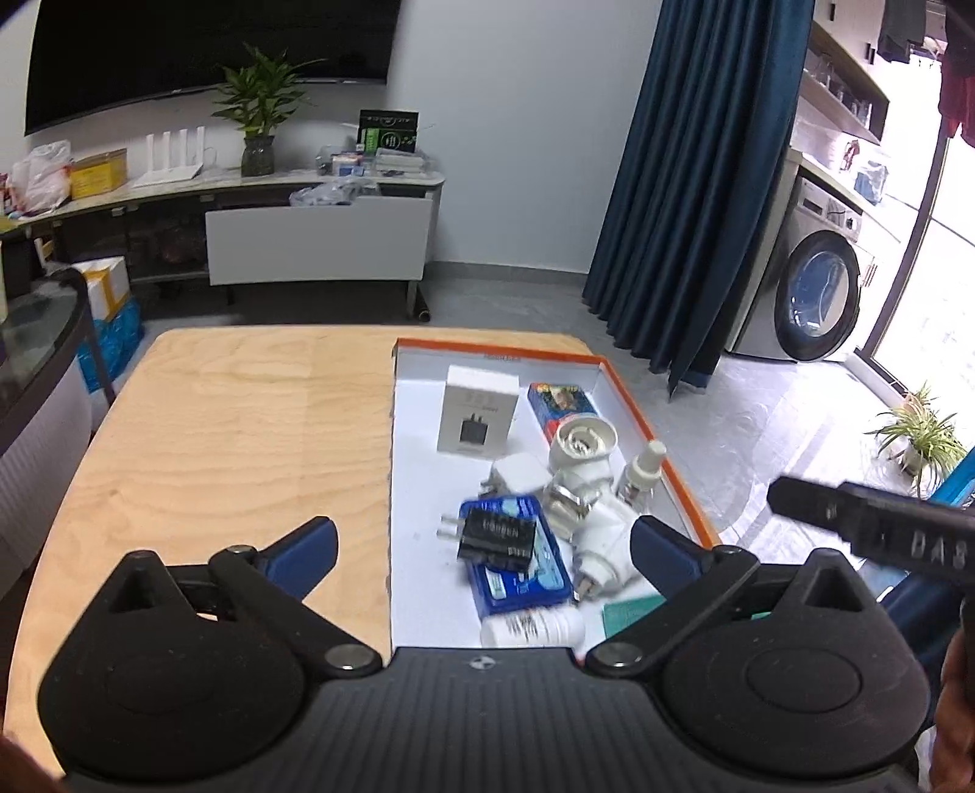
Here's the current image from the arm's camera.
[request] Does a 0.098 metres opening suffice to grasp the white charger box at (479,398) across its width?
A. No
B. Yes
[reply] B. Yes
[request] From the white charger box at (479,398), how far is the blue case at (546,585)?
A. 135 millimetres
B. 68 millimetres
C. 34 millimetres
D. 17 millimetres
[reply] A. 135 millimetres
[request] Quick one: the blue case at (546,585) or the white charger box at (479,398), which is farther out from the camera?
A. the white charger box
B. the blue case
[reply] A. the white charger box
